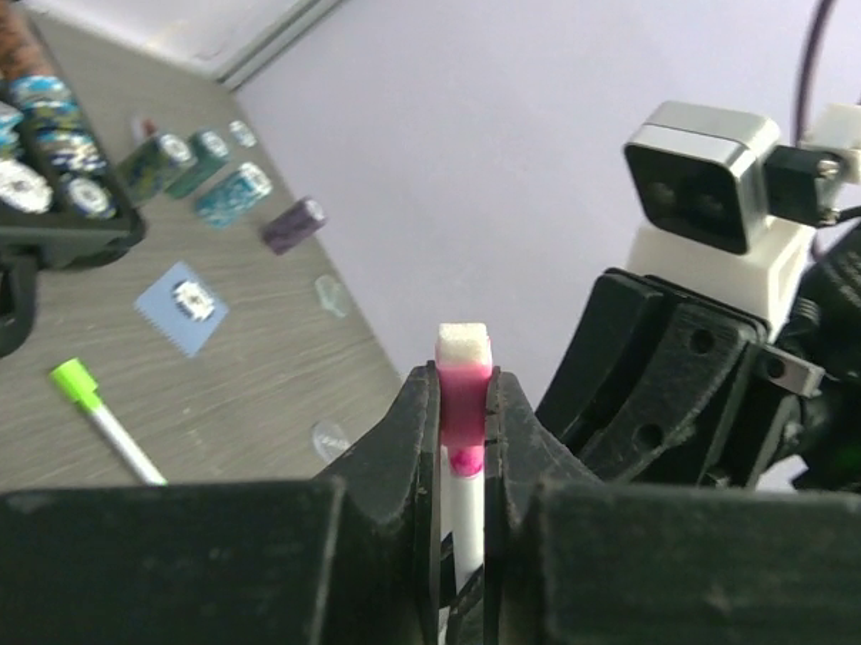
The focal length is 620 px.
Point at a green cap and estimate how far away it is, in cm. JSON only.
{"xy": [69, 375], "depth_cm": 38.5}
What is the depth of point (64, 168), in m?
0.418
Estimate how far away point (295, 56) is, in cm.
85.6
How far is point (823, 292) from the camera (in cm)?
23.3
